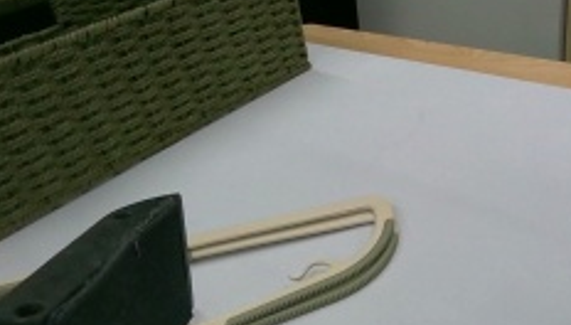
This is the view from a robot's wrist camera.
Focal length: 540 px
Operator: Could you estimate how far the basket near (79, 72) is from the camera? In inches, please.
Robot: Approx. 17.6 in
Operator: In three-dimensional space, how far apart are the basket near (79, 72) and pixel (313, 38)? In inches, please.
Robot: Approx. 13.9 in
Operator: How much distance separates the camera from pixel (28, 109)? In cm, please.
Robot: Approx. 43.0 cm
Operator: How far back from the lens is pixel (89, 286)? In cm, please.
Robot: Approx. 7.2 cm
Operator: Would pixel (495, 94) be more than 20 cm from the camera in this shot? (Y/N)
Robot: Y
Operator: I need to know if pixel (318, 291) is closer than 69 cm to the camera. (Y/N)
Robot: Y
